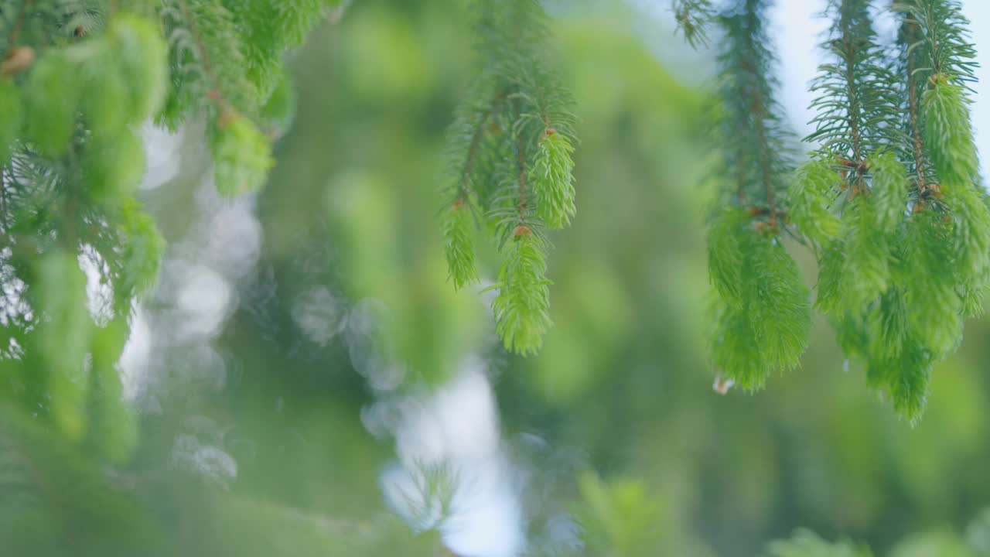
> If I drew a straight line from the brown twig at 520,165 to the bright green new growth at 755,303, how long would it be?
11.0 cm.
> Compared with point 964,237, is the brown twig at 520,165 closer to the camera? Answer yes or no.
No.
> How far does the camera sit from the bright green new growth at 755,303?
38.0 cm.
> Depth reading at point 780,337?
36.9 cm.
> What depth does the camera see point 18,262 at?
37.4 cm.
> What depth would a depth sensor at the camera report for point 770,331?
37.1 cm.
